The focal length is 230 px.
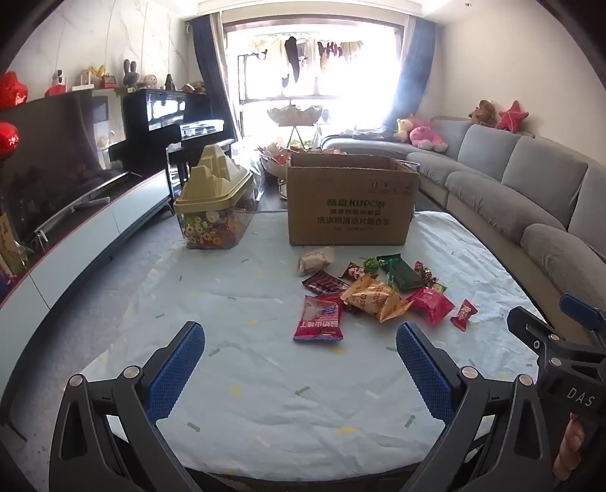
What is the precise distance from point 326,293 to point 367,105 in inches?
170.33

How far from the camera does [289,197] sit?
0.380m

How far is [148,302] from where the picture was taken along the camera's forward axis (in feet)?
0.995

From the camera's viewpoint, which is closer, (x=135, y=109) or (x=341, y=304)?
(x=341, y=304)

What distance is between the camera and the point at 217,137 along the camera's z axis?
2213 millimetres

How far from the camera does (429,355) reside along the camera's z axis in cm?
7.5

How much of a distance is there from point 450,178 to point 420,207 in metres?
0.844

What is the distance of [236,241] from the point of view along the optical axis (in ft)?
1.452

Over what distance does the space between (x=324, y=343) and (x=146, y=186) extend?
156.7cm

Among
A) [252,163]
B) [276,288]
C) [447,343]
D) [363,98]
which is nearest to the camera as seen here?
[447,343]

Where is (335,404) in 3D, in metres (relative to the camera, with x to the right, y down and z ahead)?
(0.033, 0.141, 0.190)

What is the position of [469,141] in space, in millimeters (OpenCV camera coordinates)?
(1552, -1065, 1512)

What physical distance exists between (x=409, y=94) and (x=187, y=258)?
304.8 cm

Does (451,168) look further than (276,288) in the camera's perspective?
Yes

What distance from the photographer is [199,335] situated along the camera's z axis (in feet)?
0.333

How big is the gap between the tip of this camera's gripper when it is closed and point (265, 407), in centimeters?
12.8

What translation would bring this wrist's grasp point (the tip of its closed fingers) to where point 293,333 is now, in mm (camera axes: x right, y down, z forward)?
(-8, 56, 138)

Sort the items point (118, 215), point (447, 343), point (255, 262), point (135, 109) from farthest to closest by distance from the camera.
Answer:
point (135, 109)
point (118, 215)
point (255, 262)
point (447, 343)

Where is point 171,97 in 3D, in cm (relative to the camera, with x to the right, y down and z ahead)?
(-117.3, -145.9, 150.5)

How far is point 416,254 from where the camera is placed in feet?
1.329

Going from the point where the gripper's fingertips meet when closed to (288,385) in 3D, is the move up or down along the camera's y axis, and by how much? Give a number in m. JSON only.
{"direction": "down", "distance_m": 0.094}

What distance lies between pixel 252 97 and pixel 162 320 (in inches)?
174.72

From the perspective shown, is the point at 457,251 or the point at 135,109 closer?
the point at 457,251

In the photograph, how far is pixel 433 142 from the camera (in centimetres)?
188.0

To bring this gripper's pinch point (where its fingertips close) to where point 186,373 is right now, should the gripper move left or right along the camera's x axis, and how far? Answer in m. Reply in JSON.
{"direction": "left", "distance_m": 0.048}

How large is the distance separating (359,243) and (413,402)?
30.4cm

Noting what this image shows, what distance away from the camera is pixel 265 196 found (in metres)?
0.691
